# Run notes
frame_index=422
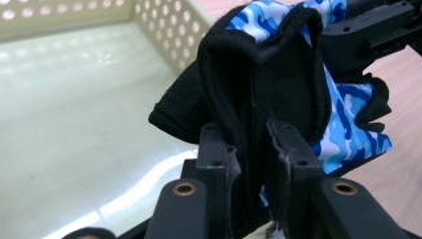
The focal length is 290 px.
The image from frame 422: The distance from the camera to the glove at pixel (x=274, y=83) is 10.1 cm.
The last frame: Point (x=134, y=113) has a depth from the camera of 26.6 cm.
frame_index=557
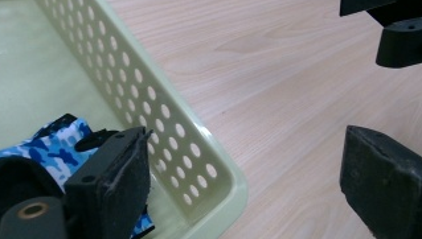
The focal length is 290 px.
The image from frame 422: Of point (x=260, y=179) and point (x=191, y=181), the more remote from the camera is point (x=260, y=179).
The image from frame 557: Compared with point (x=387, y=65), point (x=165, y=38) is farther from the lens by 15.8 cm.
